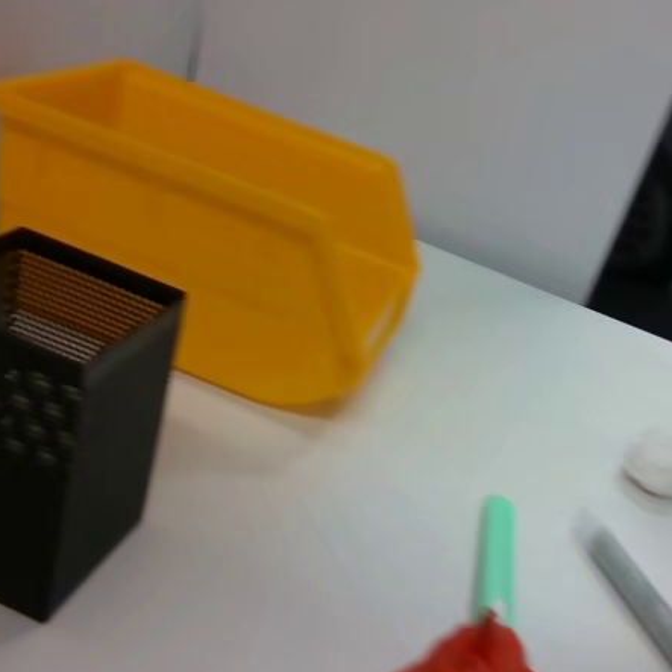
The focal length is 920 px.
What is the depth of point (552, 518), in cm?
48.8
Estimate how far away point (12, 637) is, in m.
0.323
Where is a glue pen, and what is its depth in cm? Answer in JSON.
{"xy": [654, 619], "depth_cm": 42.1}
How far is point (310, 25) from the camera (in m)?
0.786
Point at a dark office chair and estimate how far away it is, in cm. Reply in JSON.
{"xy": [662, 220], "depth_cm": 177.1}
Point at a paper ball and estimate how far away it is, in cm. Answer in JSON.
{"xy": [662, 463], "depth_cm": 52.7}
